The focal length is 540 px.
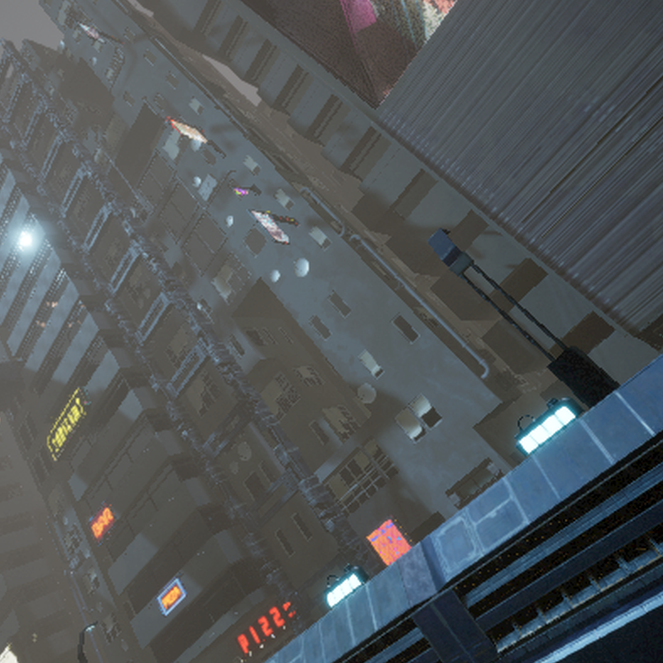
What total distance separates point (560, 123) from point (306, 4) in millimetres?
33077

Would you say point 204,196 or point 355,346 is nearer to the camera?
point 355,346

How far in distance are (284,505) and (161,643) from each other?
11186mm

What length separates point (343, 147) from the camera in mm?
26535

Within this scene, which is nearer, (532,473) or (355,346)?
(532,473)

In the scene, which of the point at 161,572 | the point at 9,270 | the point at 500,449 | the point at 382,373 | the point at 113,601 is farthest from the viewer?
the point at 9,270

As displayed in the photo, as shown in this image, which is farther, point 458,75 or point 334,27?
point 334,27

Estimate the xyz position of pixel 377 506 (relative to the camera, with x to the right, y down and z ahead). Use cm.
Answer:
(180, 752, 2432)

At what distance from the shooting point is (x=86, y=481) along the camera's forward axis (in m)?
31.1

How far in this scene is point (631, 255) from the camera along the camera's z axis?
17908mm

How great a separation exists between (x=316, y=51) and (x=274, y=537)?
36.2 meters

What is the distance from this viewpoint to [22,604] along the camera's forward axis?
40.5 m

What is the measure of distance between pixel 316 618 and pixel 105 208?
83.4ft

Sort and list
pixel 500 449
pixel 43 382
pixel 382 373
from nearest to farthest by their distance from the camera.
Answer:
pixel 500 449 → pixel 382 373 → pixel 43 382

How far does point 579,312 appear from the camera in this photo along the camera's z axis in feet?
70.5

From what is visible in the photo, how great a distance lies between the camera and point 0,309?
36.9 m

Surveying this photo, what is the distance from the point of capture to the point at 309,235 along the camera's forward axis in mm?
25870

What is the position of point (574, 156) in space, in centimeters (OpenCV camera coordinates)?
(769, -573, 1860)

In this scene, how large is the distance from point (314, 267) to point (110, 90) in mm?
20765

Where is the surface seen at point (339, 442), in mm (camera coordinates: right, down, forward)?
(253, 5367, 26993)

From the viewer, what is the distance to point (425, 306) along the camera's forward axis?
907 inches

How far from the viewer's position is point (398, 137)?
856 inches

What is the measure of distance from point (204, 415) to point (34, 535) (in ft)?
89.9
